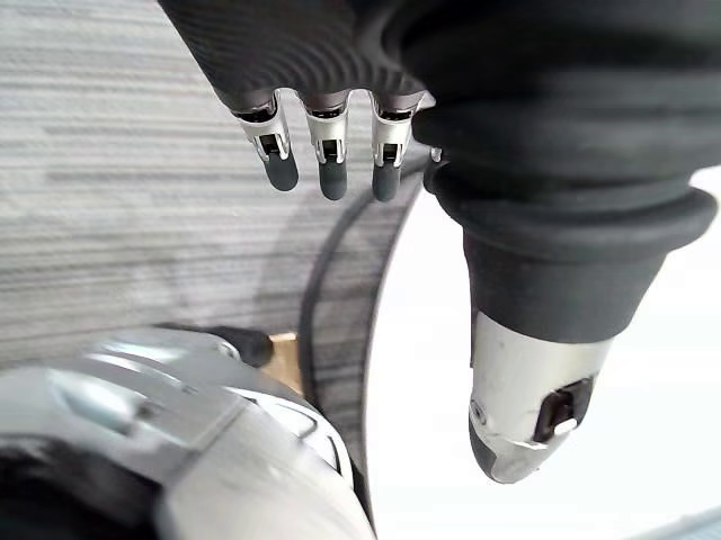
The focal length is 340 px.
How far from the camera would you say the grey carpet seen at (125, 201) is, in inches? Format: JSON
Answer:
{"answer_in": 20.2}
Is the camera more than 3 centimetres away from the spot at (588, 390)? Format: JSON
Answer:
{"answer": true}
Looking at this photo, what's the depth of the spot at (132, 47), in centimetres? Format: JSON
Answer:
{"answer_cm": 51.8}
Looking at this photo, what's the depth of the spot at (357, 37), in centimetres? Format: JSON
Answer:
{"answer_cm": 6.7}
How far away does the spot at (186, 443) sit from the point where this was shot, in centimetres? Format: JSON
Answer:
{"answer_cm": 10.5}
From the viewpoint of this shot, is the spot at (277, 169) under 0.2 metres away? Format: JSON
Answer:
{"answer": true}
